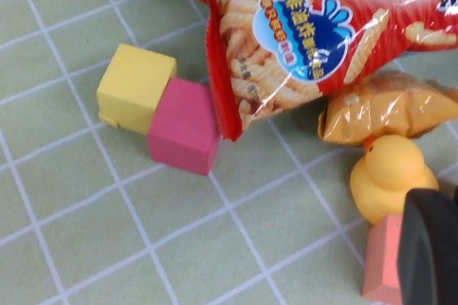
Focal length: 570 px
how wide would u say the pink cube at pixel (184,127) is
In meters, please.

Roughly 0.038 m

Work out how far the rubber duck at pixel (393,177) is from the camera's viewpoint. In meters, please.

Roughly 0.310 m

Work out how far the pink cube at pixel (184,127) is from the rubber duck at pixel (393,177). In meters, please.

Roughly 0.116 m

